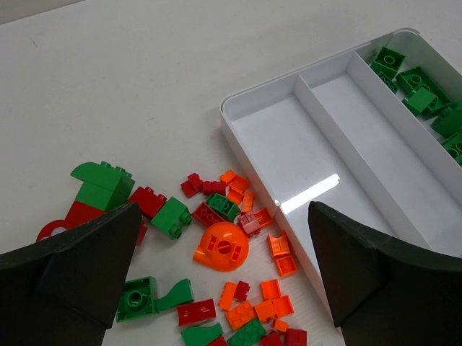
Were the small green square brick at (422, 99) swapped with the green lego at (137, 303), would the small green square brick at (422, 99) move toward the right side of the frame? no
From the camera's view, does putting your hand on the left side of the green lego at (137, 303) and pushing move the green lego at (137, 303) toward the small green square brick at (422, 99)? yes
